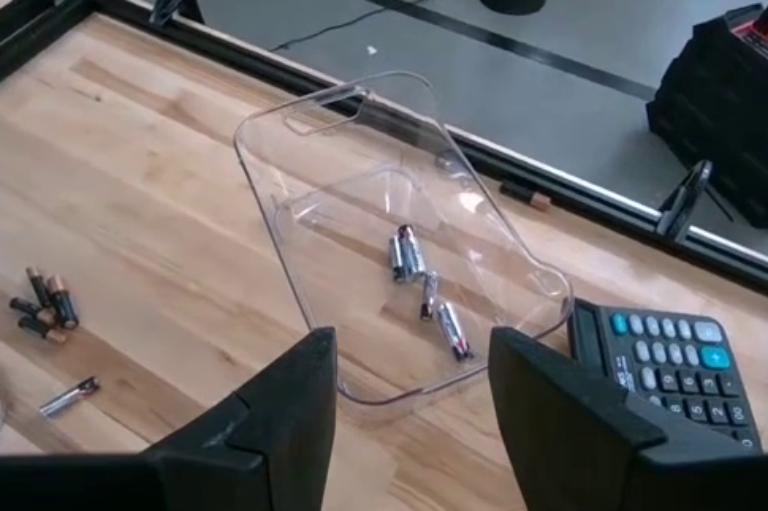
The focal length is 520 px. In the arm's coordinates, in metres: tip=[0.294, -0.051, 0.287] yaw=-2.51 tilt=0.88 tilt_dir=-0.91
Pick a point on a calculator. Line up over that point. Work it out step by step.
Calculator: at (659, 352)
Spot straight below the gripper: (396, 494)
Offset right in the picture ≈ 0.210 m
Offset up in the picture ≈ 0.101 m
Picture right, in the arm's axes = (cos(yaw), sin(yaw)) = (cos(-2.51), sin(-2.51)) = (-0.807, -0.590)
Picture up, in the arm's axes = (-sin(yaw), cos(yaw)) = (0.590, -0.807)
Move = offset right × picture right + offset up × picture up = 0.210 × (-0.807, -0.590) + 0.101 × (0.590, -0.807) = (-0.110, -0.205) m
New position = tip + move = (0.294, -0.051) + (-0.110, -0.205) = (0.184, -0.256) m
Length of the move = √((-0.110)² + (-0.205)²) = 0.233 m
Lined up before the move (within 0.02 m)? 0.233 ≥ 0.02, so no
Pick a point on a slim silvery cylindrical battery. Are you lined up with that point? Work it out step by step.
Slim silvery cylindrical battery: at (448, 321)
Spot straight below the gripper: (396, 494)
Offset right in the picture ≈ 0.047 m
Offset up in the picture ≈ 0.134 m
Picture right, in the arm's axes = (cos(yaw), sin(yaw)) = (cos(-2.51), sin(-2.51)) = (-0.807, -0.590)
Picture up, in the arm's axes = (-sin(yaw), cos(yaw)) = (0.590, -0.807)
Move = offset right × picture right + offset up × picture up = 0.047 × (-0.807, -0.590) + 0.134 × (0.590, -0.807) = (0.041, -0.136) m
New position = tip + move = (0.294, -0.051) + (0.041, -0.136) = (0.335, -0.187) m
Length of the move = √(0.041² + (-0.136)²) = 0.142 m
Lined up (within 0.02 m)? 0.142 ≥ 0.02, so no
